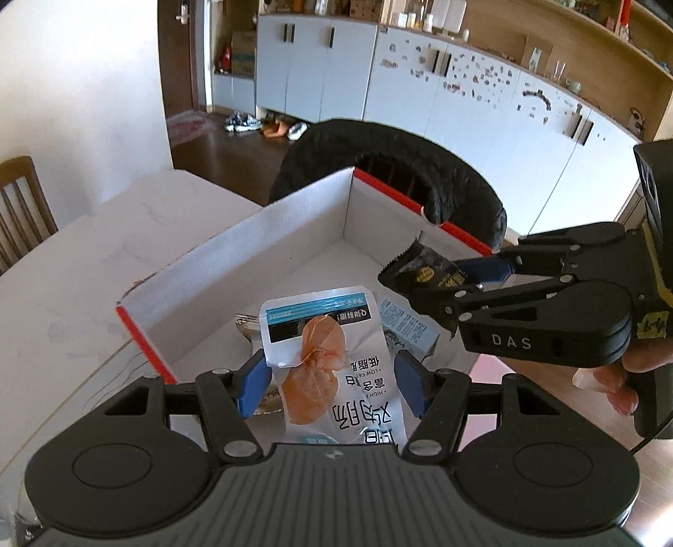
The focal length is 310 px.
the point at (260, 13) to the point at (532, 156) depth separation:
0.333 metres
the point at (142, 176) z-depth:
1.060 metres
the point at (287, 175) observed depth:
0.703 metres
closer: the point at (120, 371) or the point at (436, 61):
the point at (120, 371)
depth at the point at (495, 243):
0.528 metres
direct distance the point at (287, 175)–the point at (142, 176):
0.783 metres
